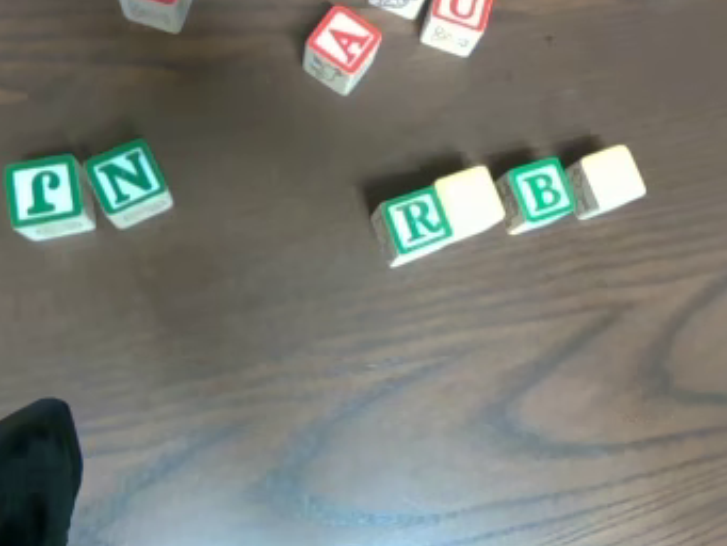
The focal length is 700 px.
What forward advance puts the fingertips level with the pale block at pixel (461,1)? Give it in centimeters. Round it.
about 31 centimeters

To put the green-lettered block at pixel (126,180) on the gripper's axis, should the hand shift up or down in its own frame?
down

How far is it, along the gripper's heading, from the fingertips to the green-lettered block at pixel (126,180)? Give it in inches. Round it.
about 8 inches

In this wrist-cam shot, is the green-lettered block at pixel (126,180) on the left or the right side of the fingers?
left

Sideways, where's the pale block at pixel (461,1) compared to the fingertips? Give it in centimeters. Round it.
right: 3 centimeters

